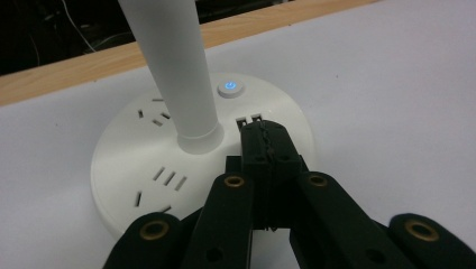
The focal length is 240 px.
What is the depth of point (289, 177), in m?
0.077
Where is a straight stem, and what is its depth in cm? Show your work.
Pixel: (173, 66)
Edges: (154, 80), (204, 59)
Size in pixels = √((204 − 154)² + (80 − 59)²) = 54 px
Actual size ≈ 2.1 cm
Depth = focal length × actual size ÷ size in pixels = 240 × 2.1 ÷ 54 = 9.3 cm
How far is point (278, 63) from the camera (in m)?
0.214
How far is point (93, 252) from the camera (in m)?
0.124
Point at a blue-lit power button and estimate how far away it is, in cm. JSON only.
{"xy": [229, 87], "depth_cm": 14.8}
